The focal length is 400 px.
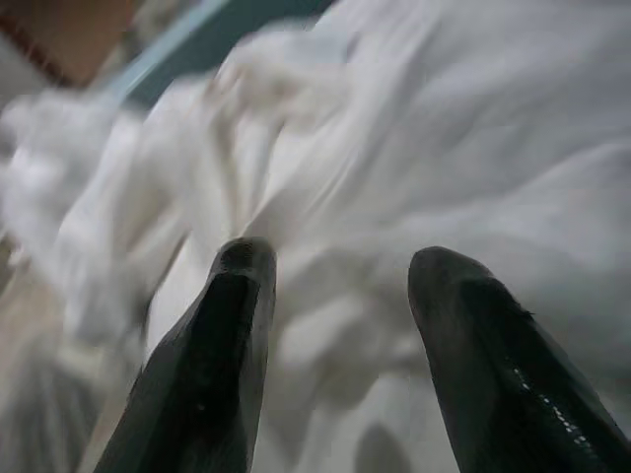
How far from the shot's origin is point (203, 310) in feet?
0.225

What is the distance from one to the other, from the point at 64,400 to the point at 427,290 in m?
1.048

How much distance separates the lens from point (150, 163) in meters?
0.192

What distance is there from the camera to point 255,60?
0.200 m

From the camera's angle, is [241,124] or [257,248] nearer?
[257,248]

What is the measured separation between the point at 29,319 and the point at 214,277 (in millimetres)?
1166

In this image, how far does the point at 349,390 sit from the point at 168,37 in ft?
1.030

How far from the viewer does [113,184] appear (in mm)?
210

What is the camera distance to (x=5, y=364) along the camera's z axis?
0.951 meters

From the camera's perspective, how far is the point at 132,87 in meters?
0.299

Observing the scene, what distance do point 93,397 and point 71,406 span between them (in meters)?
0.055

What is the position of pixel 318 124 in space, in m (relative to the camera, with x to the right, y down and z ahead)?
(0.000, -0.048, 0.173)

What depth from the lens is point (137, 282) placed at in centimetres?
21.7

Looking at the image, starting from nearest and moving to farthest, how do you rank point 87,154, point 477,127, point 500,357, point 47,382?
point 500,357
point 477,127
point 87,154
point 47,382

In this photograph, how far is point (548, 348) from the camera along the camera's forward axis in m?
0.064

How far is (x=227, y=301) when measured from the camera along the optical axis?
6.9 cm

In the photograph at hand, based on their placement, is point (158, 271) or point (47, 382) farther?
point (47, 382)

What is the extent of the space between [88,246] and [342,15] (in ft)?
0.616

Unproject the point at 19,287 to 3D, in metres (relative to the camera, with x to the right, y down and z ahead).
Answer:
(-0.786, 0.134, 1.040)

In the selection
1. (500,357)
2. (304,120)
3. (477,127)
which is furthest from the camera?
(304,120)

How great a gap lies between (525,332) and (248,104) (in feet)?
0.524

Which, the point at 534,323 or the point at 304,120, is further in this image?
the point at 304,120

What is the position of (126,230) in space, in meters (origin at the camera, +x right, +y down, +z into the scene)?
(-0.102, -0.003, 0.212)
